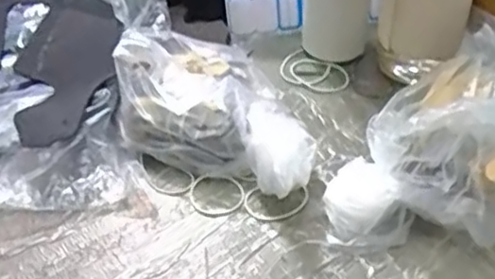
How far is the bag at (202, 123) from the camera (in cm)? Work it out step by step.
Edge pixels: (119, 91), (315, 144)
Physical size ≈ 17.3 cm
Size in pixels = √((315 − 119)² + (144 − 91)²) = 203 px
Focal length ≈ 640 px
Distance from the camera = focal length × physical size ÷ size in pixels = 640 × 17.3 ÷ 203 = 54.5 cm
